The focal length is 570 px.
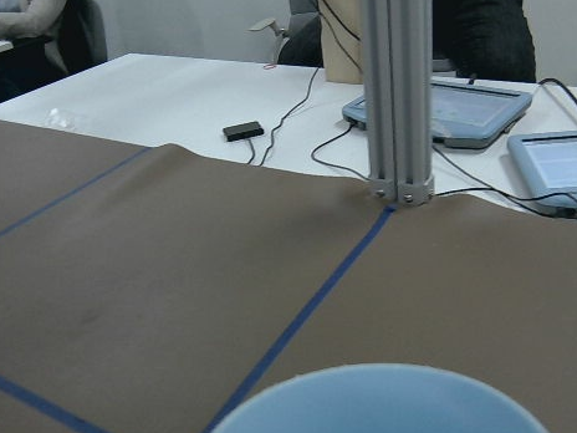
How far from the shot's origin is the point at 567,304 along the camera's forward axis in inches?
17.92

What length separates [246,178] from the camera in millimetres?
728

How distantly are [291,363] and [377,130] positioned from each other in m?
0.261

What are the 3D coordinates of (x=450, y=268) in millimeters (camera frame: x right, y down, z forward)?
(149, 47, 518)

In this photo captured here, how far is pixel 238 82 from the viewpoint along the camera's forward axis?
136.3 cm

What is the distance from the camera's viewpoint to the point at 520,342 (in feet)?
1.400

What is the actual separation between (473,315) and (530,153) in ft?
1.534

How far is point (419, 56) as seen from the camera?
53.2cm

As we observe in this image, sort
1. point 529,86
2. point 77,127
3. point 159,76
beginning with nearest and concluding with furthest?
1. point 529,86
2. point 77,127
3. point 159,76

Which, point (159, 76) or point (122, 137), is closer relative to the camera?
point (122, 137)

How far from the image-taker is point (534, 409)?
373mm

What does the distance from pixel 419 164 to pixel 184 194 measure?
29.2 centimetres

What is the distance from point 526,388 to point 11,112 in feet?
4.324

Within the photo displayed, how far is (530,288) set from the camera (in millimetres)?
479

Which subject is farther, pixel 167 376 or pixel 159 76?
pixel 159 76

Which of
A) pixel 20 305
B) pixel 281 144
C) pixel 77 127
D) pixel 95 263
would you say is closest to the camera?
pixel 20 305

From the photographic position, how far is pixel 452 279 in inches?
19.84

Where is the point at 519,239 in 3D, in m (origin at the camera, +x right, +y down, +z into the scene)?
(0.223, 0.022, 0.541)

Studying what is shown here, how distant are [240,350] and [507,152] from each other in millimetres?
602

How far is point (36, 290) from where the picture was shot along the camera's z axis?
58.0 centimetres

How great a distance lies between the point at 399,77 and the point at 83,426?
400 mm

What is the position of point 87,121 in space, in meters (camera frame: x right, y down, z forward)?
(-0.426, -0.201, 1.260)

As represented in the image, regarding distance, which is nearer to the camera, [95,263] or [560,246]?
[560,246]
